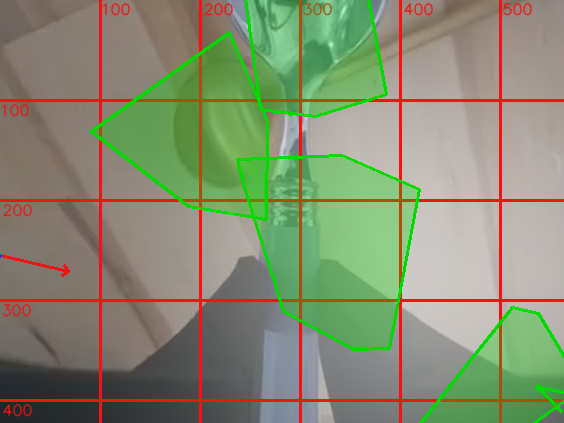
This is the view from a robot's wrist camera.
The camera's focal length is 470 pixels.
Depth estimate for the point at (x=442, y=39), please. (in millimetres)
163 mm
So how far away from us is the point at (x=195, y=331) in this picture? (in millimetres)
69 mm
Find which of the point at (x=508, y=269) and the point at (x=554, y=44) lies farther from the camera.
the point at (x=508, y=269)
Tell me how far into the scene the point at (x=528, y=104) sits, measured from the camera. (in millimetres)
183 mm
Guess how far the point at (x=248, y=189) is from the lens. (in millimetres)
171 mm
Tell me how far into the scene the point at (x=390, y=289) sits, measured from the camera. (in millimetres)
207 mm
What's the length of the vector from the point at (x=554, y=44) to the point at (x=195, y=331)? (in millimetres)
173 mm
